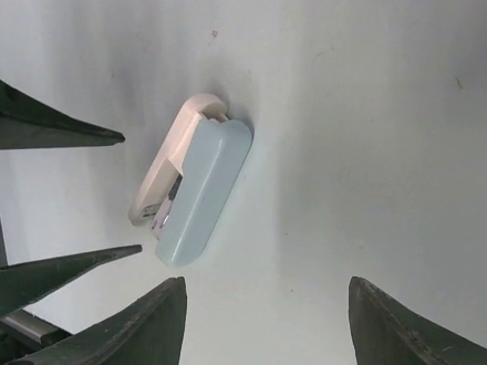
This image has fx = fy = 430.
**How far apart sideways are the gripper tips and the stapler, and in what direction?
(a) left: 2 in
(b) right: 2 in**
a

**Quick check: fingertips to the stapler, along the approach axis, how far?
(a) 4 in
(b) 17 in
(c) 8 in**
a

